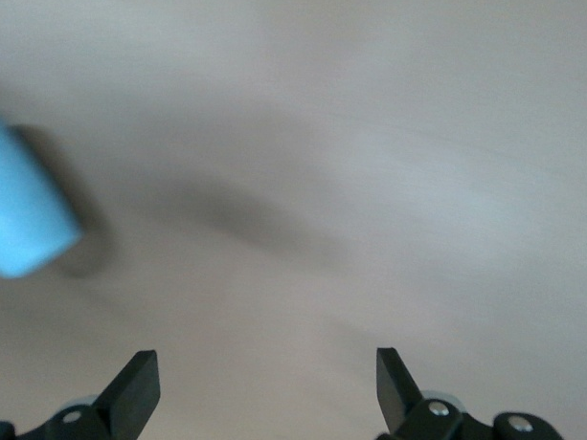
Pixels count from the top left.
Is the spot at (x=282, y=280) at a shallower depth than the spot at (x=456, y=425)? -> no
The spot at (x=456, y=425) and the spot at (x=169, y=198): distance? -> 24.9 cm
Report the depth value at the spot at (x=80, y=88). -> 27.9 cm
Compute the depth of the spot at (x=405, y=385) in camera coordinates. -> 11.8 cm
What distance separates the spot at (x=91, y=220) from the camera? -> 29.7 cm
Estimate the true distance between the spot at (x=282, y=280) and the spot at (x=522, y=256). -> 18.6 cm
